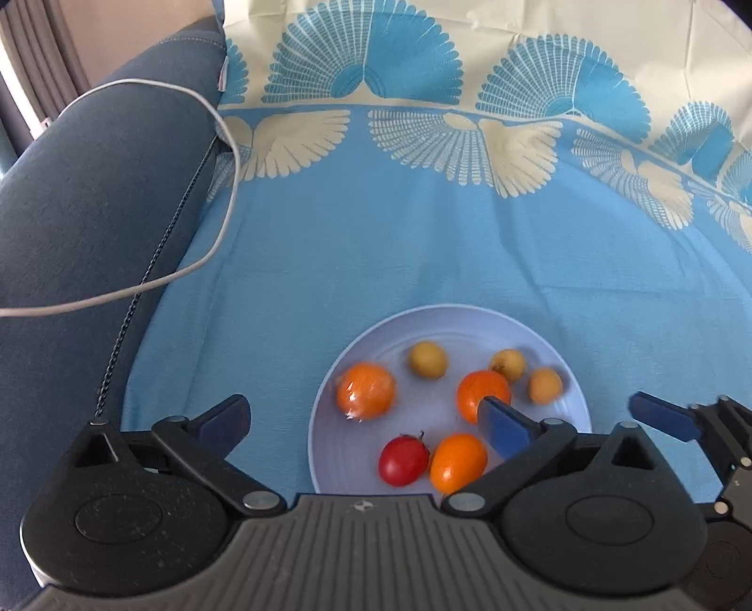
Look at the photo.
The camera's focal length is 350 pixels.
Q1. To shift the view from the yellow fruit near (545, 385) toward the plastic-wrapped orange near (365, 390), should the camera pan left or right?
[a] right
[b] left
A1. b

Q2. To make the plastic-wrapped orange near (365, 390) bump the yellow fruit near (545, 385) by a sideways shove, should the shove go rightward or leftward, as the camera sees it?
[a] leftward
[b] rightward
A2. b

